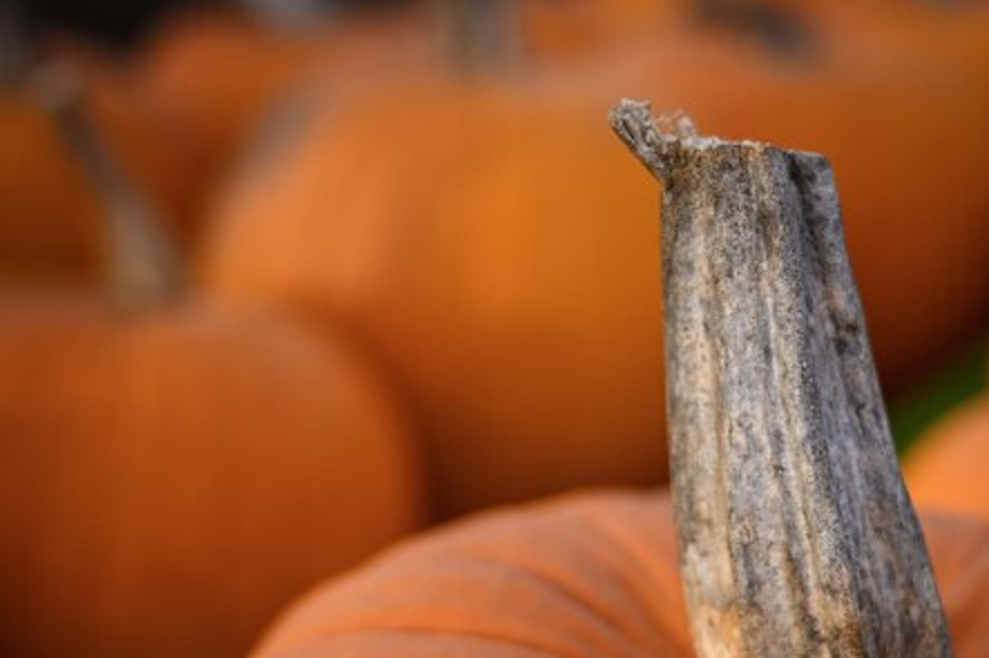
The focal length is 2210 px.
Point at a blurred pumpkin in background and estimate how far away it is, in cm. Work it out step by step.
Pixel: (260, 65)
Edge pixels: (143, 88), (425, 30)
Span in the image = sqrt((425 - 143)^2 + (88 - 30)^2) = 288 px
Physical span ≈ 19.0 cm
Depth = focal length * physical span / span in the image = 2210 * 19.0 / 288 = 145.8 cm
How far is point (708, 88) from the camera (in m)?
1.001
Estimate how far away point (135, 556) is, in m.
0.845
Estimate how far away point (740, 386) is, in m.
0.586
